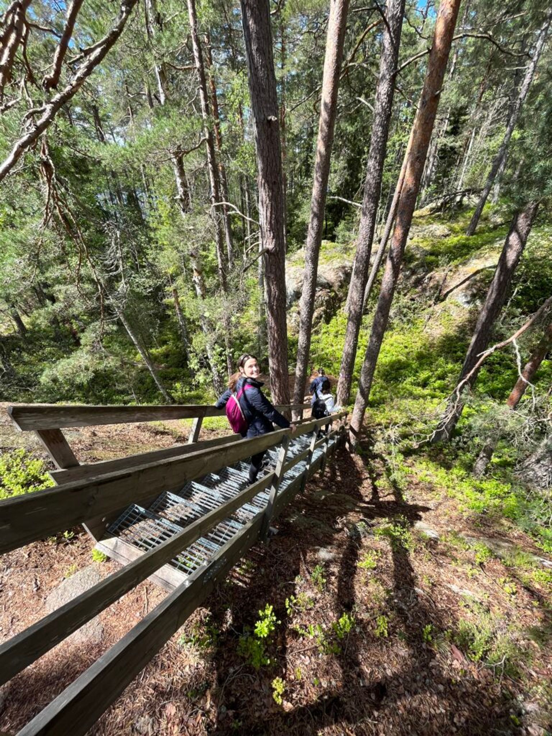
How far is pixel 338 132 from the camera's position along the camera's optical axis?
16.1 metres

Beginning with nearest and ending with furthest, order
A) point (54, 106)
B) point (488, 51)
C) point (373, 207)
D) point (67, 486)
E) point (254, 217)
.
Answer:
point (67, 486) → point (54, 106) → point (373, 207) → point (488, 51) → point (254, 217)

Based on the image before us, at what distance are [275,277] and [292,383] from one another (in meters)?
10.5

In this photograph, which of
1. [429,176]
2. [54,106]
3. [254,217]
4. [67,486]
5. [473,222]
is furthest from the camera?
[254,217]

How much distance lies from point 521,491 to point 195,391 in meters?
15.2

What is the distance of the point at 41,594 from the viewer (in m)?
2.58

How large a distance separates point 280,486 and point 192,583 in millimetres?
2122

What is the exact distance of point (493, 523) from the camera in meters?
5.88

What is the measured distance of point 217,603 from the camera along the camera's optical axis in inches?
105

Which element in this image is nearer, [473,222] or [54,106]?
[54,106]

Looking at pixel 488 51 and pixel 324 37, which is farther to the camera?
pixel 488 51

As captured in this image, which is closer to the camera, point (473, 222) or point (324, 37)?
point (324, 37)

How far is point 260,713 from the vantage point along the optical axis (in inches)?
83.2

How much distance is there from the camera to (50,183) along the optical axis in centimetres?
295

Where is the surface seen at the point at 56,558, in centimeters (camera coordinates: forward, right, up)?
(289, -215, -186)

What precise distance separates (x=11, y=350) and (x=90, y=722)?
23.4 m

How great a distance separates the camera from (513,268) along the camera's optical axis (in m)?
6.95

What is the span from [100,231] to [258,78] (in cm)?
1120

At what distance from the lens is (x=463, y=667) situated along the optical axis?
270 centimetres

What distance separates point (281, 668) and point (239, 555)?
86 centimetres

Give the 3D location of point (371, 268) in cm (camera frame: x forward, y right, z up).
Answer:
(1684, 542, 570)

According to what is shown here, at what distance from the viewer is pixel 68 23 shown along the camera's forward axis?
2.13 meters

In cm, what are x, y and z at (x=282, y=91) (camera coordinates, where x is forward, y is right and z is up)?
(1380, 29, 1290)
